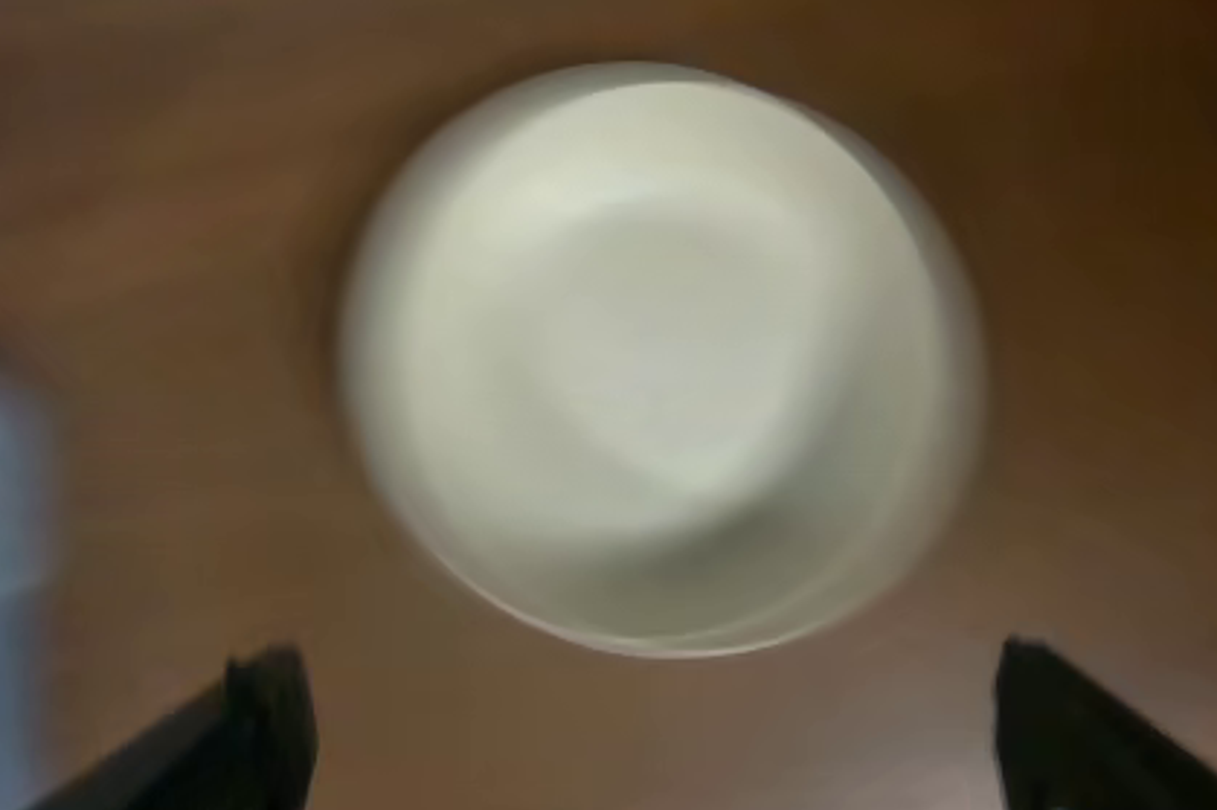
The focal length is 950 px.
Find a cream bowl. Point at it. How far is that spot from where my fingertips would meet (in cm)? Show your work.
Where the fingertips would meet: pixel (628, 696), depth ~ 9.5 cm
Cream bowl: pixel (666, 355), depth ~ 37.7 cm
Forward = object depth - fingertip depth = 37.7 - 9.5 = 28.2 cm
Right of the fingertips ~ 1.5 cm
Down from the fingertips ~ -3.3 cm
Straight-line distance = sqrt(forward**2 + right**2 + down**2) = sqrt(28.2**2 + 1.5**2 + (-3.3)**2) = 28.4 cm
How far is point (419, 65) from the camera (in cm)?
39.4
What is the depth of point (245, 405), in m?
0.360
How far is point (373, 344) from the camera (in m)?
0.368
